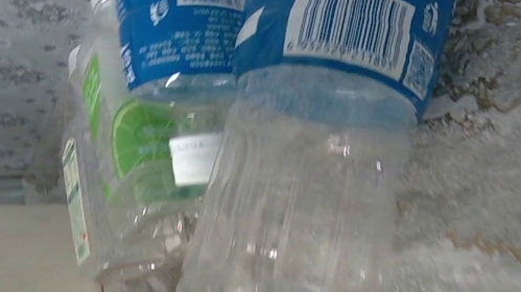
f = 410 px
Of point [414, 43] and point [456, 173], point [456, 173] is lower.
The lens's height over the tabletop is 5.2 inches.
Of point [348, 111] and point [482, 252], point [348, 111] is higher.
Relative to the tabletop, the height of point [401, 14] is 1.7 inches.
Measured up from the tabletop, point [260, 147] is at 2.6 inches.
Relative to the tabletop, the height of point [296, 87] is 2.4 inches.
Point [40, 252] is 1.9 inches above the tabletop.
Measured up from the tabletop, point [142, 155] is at 2.0 inches.
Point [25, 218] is 2.1 inches above the tabletop.
